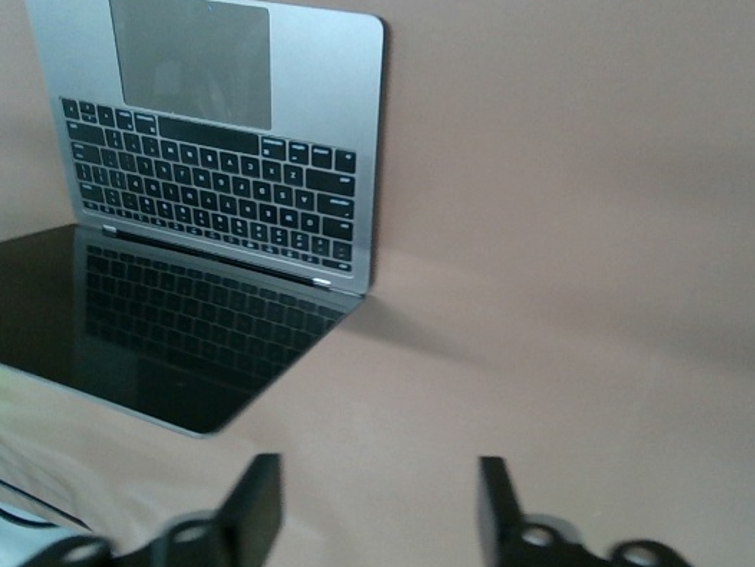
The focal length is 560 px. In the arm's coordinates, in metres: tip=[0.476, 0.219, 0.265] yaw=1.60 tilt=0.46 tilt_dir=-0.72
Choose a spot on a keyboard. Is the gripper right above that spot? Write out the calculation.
Keyboard: at (269, 195)
Spot straight below the gripper: (518, 208)
Error right in the image: about -0.198 m
Error up in the image: about -0.004 m
Image right, in the arm's axes = (cos(yaw), sin(yaw)) = (cos(1.60), sin(1.60)) = (-0.029, 1.000)
Image up, in the arm's axes = (-sin(yaw), cos(yaw)) = (-1.000, -0.029)
Move = error right * image right + error up * image up = -0.198 * (-0.029, 1.000) + (-0.004) * (-1.000, -0.029) = (0.010, -0.198) m
Target = tip + move = (0.476, 0.219) + (0.010, -0.198) = (0.486, 0.021) m
Length of the move = sqrt(0.010^2 + (-0.198)^2) = 0.198 m
Lined up (within 0.02 m)? 0.198 >= 0.02, so no
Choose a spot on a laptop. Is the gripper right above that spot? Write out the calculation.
Laptop: at (218, 116)
Spot straight below the gripper: (518, 208)
Error right in the image: about -0.232 m
Error up in the image: about 0.057 m
Image right, in the arm's axes = (cos(yaw), sin(yaw)) = (cos(1.60), sin(1.60)) = (-0.029, 1.000)
Image up, in the arm's axes = (-sin(yaw), cos(yaw)) = (-1.000, -0.029)
Move = error right * image right + error up * image up = -0.232 * (-0.029, 1.000) + 0.057 * (-1.000, -0.029) = (-0.050, -0.234) m
Target = tip + move = (0.476, 0.219) + (-0.050, -0.234) = (0.426, -0.015) m
Length of the move = sqrt((-0.050)^2 + (-0.234)^2) = 0.239 m
Lined up (within 0.02 m)? 0.239 >= 0.02, so no
